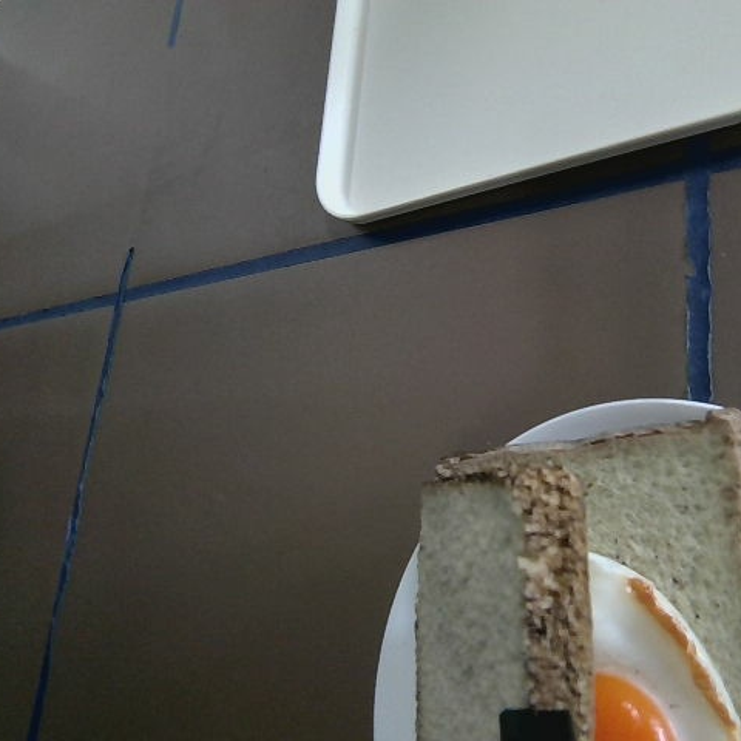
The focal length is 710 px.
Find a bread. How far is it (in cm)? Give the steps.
Position in the image: (505, 621)
Endpoints: (504, 468), (504, 709)
Size in the image = 709 - 468 = 241 px
Actual size ~ 5.2 cm
Distance from the camera = focal length * actual size / size in the image = 710 * 5.2 / 241 = 15.3 cm
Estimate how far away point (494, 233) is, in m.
0.338
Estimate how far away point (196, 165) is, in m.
0.493
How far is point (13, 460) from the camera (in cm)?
52.4
